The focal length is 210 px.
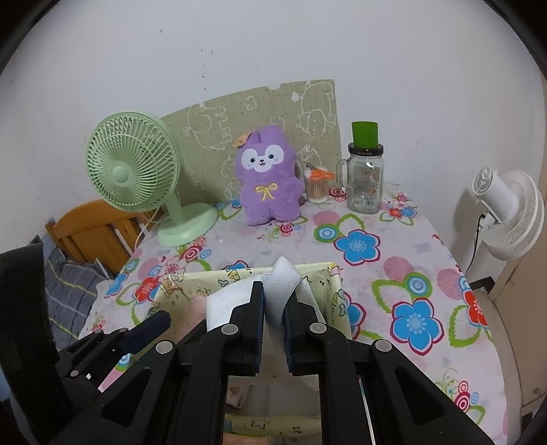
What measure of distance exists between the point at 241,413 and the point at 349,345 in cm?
18.8

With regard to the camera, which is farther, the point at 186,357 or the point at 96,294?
the point at 96,294

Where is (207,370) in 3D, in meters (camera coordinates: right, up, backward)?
(-0.020, -0.042, -0.053)

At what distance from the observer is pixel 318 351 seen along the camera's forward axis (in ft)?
0.23

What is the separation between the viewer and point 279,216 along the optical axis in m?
0.44

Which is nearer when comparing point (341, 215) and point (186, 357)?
point (186, 357)

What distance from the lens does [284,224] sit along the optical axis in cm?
44.2

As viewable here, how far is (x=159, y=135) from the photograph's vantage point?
0.30m

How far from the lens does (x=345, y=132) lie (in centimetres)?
44.9

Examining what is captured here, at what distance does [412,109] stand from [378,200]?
11.28 inches

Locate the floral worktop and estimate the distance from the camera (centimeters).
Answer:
(376, 267), 30.0 centimeters

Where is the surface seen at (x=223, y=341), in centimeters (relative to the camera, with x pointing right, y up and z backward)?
(-1.8, -3.9, -6.9)

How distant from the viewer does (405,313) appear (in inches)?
8.84

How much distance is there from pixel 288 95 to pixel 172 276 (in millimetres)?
440

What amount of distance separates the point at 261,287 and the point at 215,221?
1.372 ft

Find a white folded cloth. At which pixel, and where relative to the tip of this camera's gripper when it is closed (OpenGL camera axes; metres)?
[282,284], offset (0.005, 0.009, 0.015)

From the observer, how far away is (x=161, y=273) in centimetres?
38.7

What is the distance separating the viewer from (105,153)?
27.8 cm

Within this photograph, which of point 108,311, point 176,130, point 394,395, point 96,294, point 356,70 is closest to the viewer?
point 394,395
